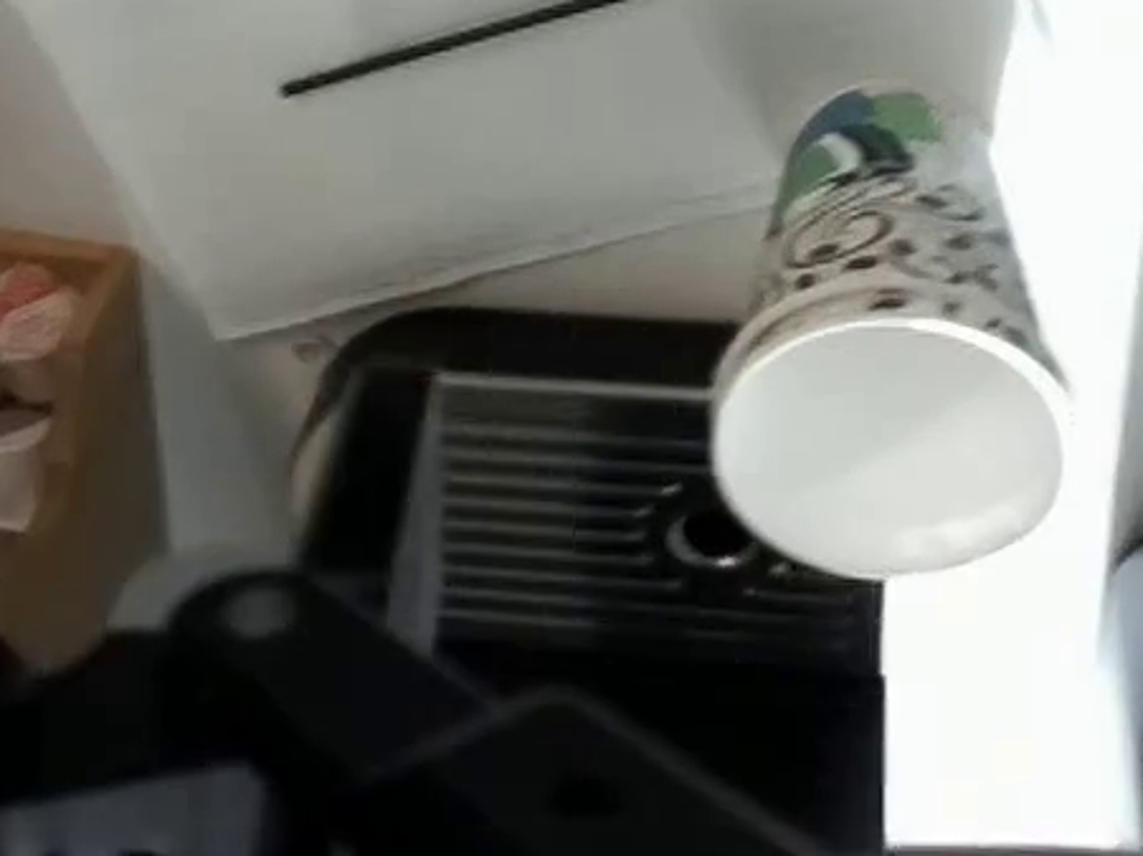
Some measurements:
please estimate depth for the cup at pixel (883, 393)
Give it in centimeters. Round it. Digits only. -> 43
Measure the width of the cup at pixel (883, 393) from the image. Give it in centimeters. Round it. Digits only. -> 7
